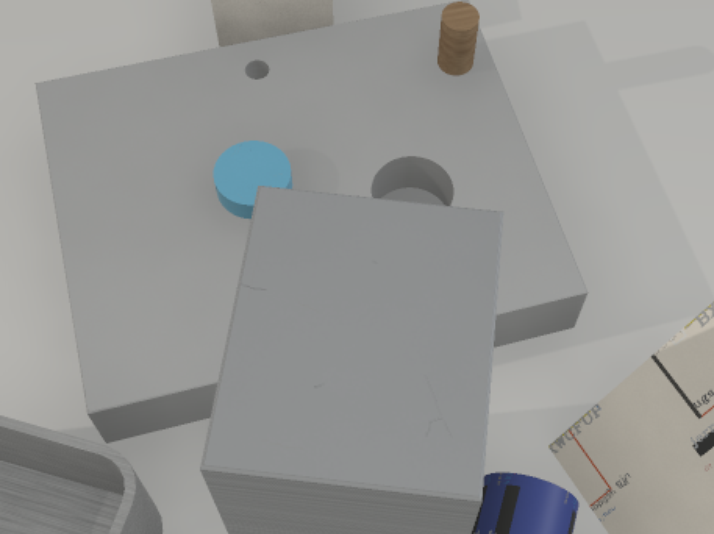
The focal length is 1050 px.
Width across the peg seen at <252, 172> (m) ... 0.03
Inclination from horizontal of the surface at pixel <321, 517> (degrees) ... 90
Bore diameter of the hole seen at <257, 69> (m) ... 0.01
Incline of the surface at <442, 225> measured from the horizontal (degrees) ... 0
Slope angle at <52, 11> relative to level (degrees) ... 0
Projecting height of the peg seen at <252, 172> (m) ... 0.01
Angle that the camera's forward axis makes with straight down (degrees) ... 29
